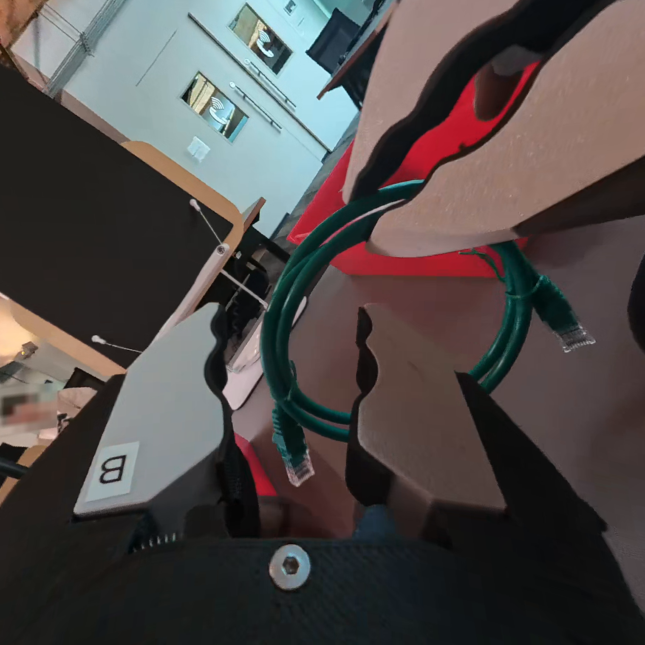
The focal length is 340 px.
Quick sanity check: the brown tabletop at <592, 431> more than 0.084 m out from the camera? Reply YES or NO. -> YES.
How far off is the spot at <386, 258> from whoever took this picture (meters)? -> Approximately 0.37 m.
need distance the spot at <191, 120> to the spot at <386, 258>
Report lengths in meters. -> I'd say 5.00 m.
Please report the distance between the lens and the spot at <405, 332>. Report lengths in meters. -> I'd say 0.11 m.
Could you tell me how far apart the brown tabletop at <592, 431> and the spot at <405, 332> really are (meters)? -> ~0.14 m
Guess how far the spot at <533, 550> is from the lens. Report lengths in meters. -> Estimated at 0.06 m.
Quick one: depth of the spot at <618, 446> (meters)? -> The camera is 0.17 m from the spot at <618, 446>.
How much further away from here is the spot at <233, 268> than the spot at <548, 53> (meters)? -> The spot at <233, 268> is farther by 1.72 m.
